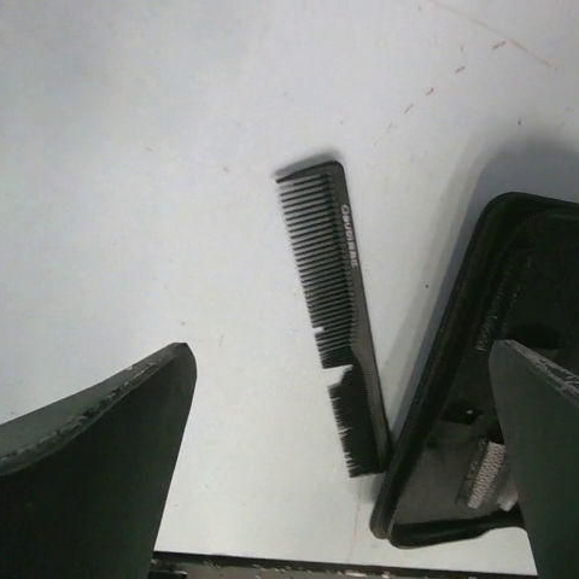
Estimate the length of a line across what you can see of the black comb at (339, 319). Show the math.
Physical size ≈ 2.8 cm
Edges: (311, 325), (367, 314)
Apparent size = √((367 - 311)² + (325 - 314)²) = 57 px
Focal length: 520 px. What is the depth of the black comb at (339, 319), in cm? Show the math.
Distance from the camera = focal length × physical size / apparent size = 520 × 2.8 / 57 = 25.5 cm
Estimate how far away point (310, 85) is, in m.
0.20
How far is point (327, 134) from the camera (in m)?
0.21
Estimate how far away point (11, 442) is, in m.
0.08
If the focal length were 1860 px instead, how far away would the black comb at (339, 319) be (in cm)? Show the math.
Distance from the camera = focal length × physical size / apparent size = 1860 × 2.8 / 57 = 91.4 cm
